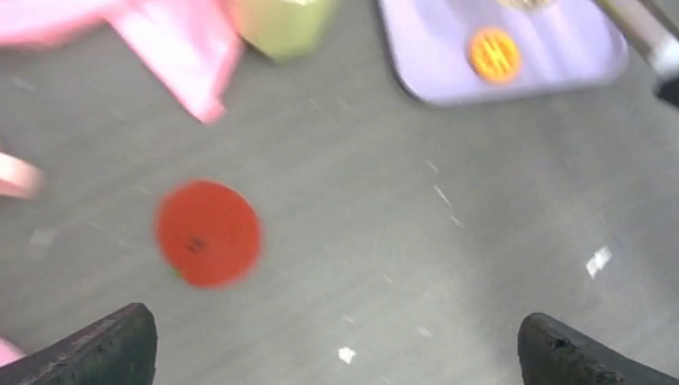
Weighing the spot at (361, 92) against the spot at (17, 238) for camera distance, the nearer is the spot at (17, 238).
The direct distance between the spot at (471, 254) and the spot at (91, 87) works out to 13.0 in.
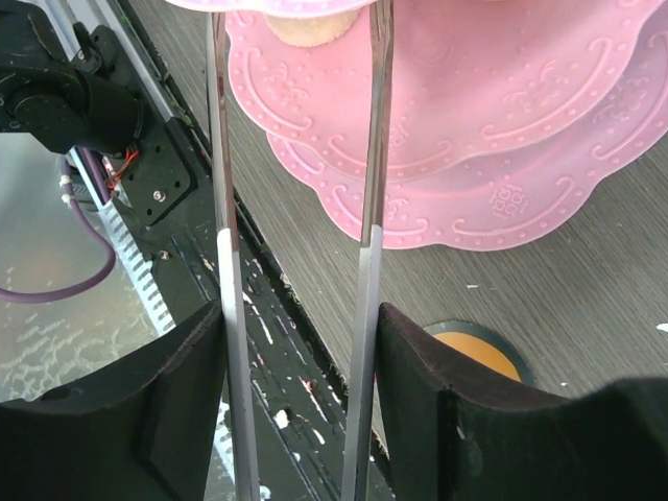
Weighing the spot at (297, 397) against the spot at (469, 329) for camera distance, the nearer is the spot at (469, 329).
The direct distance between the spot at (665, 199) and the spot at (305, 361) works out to 10.0 in.
